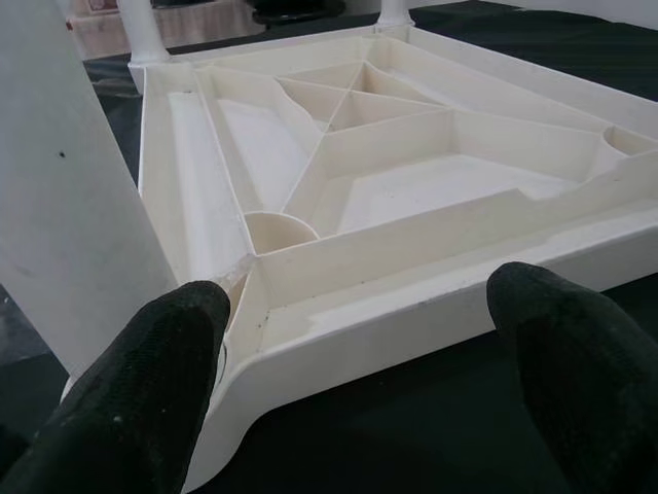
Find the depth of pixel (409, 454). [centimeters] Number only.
14.4

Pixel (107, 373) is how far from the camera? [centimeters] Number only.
6.2

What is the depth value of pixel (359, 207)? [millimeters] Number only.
252

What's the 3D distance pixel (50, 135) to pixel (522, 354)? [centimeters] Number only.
10.5

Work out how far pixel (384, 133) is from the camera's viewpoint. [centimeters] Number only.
27.3

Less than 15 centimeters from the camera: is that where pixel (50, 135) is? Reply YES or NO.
YES

